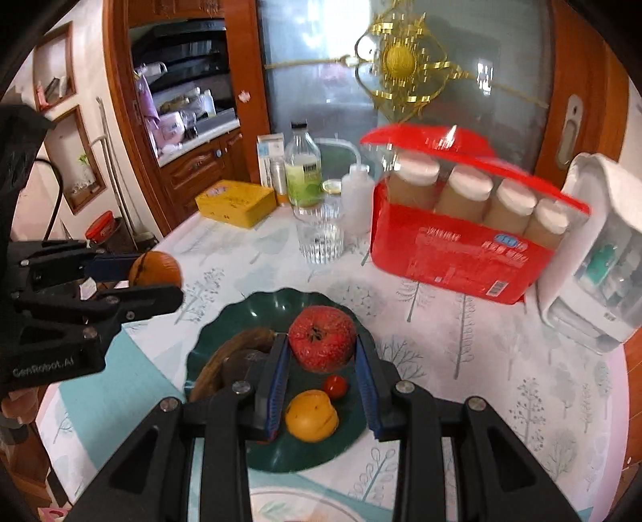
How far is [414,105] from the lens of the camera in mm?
357

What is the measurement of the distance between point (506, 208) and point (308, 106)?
0.460 metres

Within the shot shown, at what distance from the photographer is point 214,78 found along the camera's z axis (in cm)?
141.5

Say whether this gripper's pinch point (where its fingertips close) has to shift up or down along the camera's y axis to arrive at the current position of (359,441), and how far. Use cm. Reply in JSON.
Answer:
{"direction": "down", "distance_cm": 14.9}

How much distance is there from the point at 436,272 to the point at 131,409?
506mm

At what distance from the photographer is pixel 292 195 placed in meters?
0.493

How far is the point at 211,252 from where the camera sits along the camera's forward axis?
453 millimetres

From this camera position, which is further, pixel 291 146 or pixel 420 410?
pixel 291 146

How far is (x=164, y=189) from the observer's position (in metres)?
1.014

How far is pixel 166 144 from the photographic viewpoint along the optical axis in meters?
1.000

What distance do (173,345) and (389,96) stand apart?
0.583 m

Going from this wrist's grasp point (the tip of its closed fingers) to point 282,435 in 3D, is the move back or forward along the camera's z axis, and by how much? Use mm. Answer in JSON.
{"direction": "forward", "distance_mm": 102}

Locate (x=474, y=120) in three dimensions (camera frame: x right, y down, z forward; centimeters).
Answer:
(28.5, -29.2, 32.5)

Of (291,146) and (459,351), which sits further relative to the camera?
(291,146)

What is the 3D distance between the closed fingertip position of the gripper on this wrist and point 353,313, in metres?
0.191

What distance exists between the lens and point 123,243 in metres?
1.028

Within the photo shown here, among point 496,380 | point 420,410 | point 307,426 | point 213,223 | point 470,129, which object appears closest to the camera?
point 420,410

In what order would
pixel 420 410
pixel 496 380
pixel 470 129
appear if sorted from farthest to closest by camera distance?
pixel 470 129 > pixel 496 380 > pixel 420 410

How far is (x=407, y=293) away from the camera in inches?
14.42

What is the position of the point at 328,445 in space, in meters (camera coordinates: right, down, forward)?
(0.006, 0.178, 0.214)

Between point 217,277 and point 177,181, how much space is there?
1.092 metres

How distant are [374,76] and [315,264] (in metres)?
0.397

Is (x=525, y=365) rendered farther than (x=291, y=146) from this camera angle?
No

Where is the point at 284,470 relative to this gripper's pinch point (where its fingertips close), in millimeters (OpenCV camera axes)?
(-40, 161, 61)

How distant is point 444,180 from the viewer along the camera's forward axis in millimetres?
249

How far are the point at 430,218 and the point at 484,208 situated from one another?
7.1 centimetres

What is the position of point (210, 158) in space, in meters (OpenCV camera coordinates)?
(-0.695, -0.734, 1.288)
